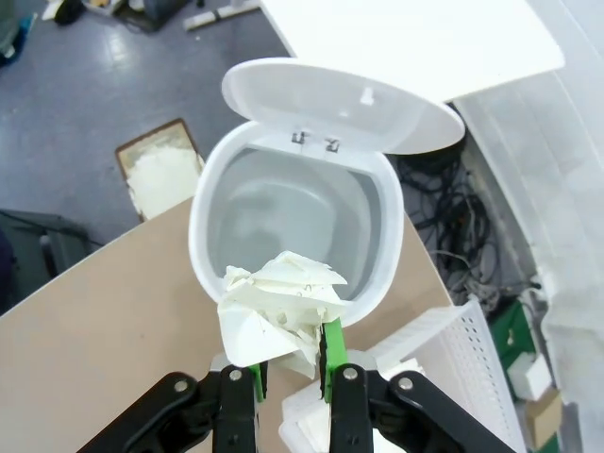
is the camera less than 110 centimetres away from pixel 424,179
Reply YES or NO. NO
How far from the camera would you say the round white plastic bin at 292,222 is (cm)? 30.7
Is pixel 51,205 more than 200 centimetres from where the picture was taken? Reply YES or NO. NO
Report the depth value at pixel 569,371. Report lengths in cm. 123.4
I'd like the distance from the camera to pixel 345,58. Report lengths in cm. 39.2
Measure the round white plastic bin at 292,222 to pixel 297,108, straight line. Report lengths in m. 0.155
